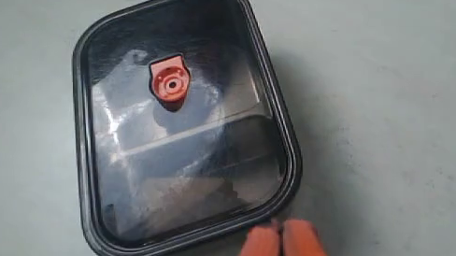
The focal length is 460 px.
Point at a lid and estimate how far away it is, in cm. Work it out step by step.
Position in the image: (188, 144)
Endpoints: (77, 155), (280, 87)
Span in the image = sqrt((280 - 77)^2 + (155 - 87)^2) = 214 px
True span ≈ 15.0 cm
Distance from the camera = focal length * true span / span in the image = 460 * 15.0 / 214 = 32.2 cm
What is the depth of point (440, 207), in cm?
34.4
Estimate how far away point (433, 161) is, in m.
0.36
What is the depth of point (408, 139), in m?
0.37
